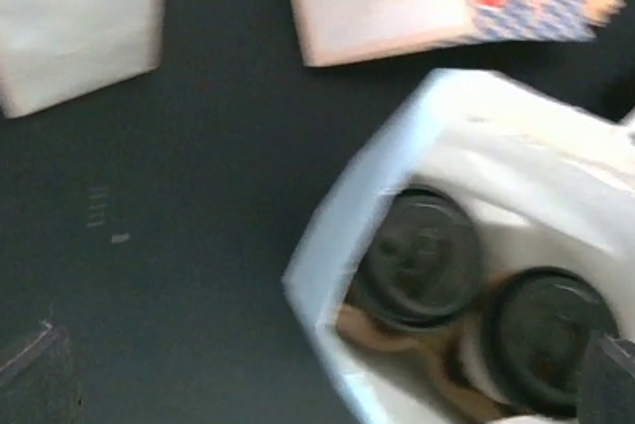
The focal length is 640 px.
If I slice the image with a vertical cut through the gripper, which piece, left or right, would not contain the round black plastic lid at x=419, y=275? left
If a marble started at the bag at x=561, y=186 and rolled straight toward the right edge of the photo, would it cross the photo's centre line? no
Is the gripper's right side, from the camera's view, the side facing the round black plastic lid? yes
